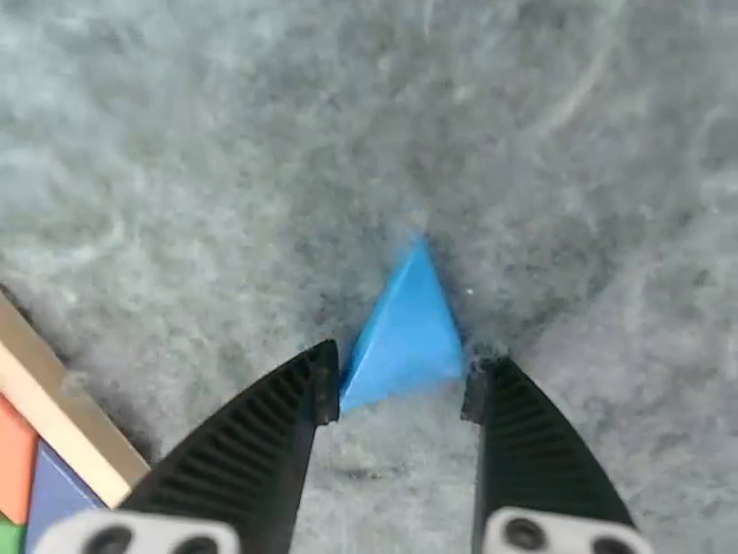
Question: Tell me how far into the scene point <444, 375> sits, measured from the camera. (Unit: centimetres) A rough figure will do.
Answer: 11 centimetres.

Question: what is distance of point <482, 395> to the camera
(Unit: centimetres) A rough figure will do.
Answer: 11 centimetres.

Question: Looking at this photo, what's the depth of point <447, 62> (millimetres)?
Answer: 91 millimetres.

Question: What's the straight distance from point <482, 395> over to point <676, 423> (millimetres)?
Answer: 51 millimetres.

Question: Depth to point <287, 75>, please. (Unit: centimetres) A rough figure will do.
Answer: 9 centimetres.

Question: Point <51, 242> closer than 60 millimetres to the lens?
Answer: No.

